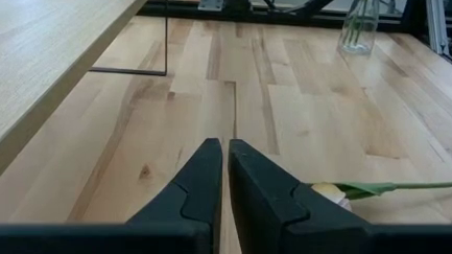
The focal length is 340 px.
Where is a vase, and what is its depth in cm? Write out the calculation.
Location: (360, 24)
Edges: (351, 6), (379, 13)
Size in pixels = √((379 − 351)² + (13 − 6)²) = 29 px
True size ≈ 4.5 cm
Depth = focal length × true size ÷ size in pixels = 340 × 4.5 ÷ 29 = 52.8 cm
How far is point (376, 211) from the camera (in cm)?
27.1
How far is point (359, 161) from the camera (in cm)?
32.7
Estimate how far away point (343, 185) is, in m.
0.283
